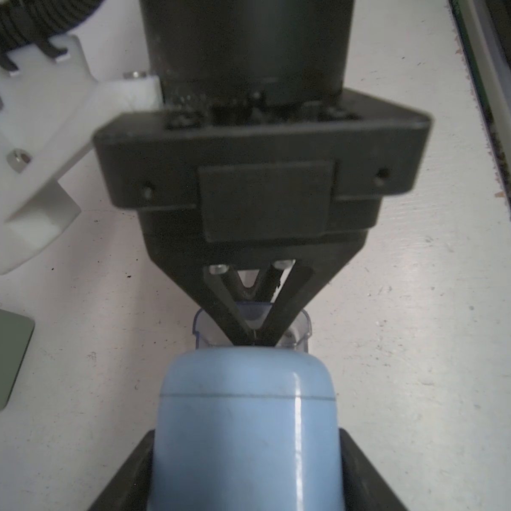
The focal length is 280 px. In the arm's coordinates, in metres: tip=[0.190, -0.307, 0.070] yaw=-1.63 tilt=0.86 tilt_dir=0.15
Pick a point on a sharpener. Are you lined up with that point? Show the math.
Sharpener: at (245, 411)
Where the gripper would land if it went straight down: (231, 435)
Offset right in the image ≈ 0.011 m
Offset up in the image ≈ 0.009 m
Image right, in the arm's axes = (cos(yaw), sin(yaw)) = (cos(-1.63), sin(-1.63)) = (-0.059, -0.998)
Image up, in the arm's axes = (-sin(yaw), cos(yaw)) = (0.998, -0.059)
Move = offset right * image right + offset up * image up = 0.011 * (-0.059, -0.998) + 0.009 * (0.998, -0.059) = (0.008, -0.012) m
Target = tip + move = (0.190, -0.307) + (0.008, -0.012) = (0.198, -0.319) m
Distance to move = sqrt(0.008^2 + (-0.012)^2) = 0.014 m
Lined up (within 0.02 m)? 0.014 < 0.02, so yes
